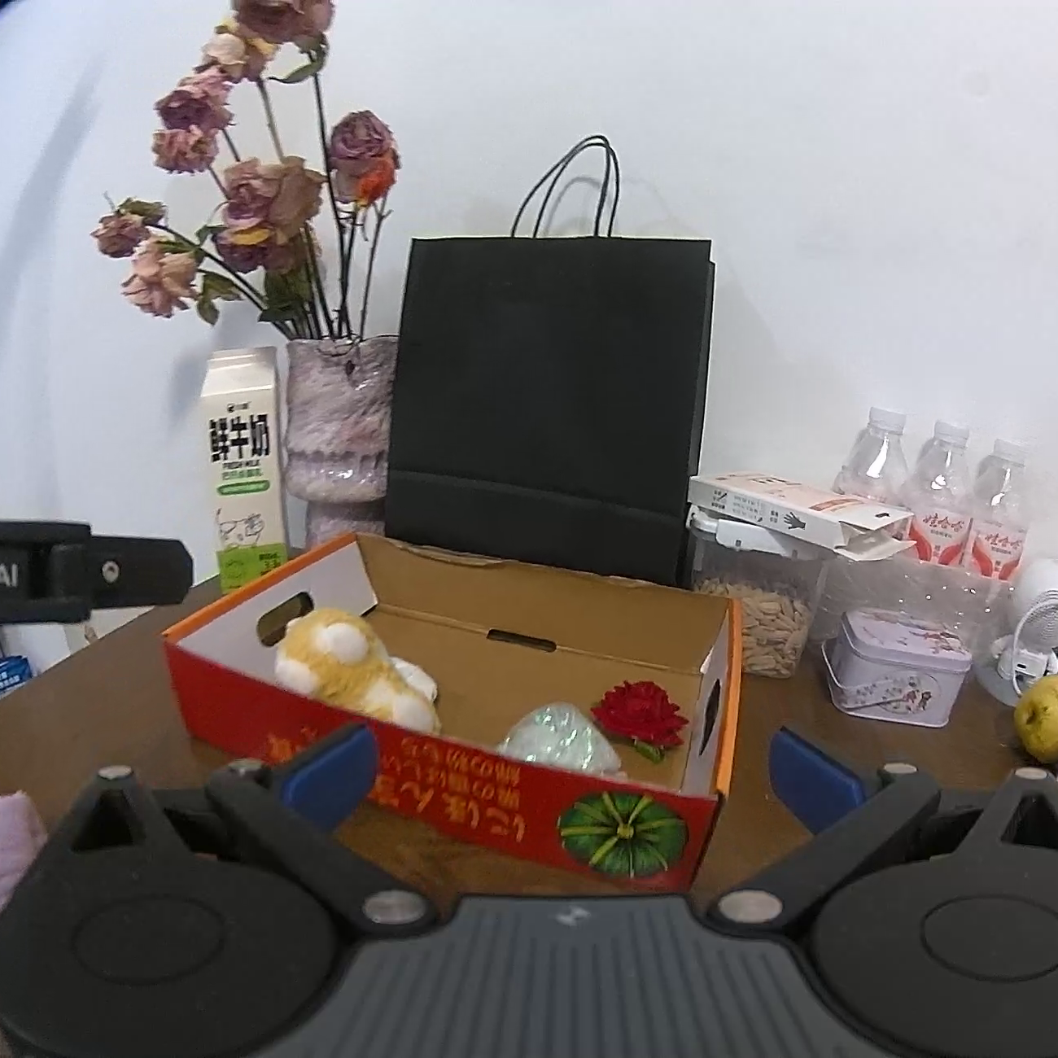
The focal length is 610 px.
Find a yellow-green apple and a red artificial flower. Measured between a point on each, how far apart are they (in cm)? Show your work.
Yellow-green apple: pixel (1054, 710), depth ~ 33.6 cm
Red artificial flower: pixel (642, 706), depth ~ 36.4 cm
Gap across the image ~ 31.2 cm
Depth gap = 36.4 - 33.6 = 2.8 cm
Straight-line distance = sqrt(gap across the image**2 + depth gap**2) = sqrt(31.2**2 + 2.8**2) = 31.3 cm
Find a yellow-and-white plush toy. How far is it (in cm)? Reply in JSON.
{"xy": [356, 667], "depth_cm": 28.7}
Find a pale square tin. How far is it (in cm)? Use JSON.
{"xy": [897, 667], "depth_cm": 39.9}
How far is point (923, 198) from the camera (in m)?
0.380
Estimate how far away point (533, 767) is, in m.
0.248
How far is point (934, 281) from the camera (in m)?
0.406
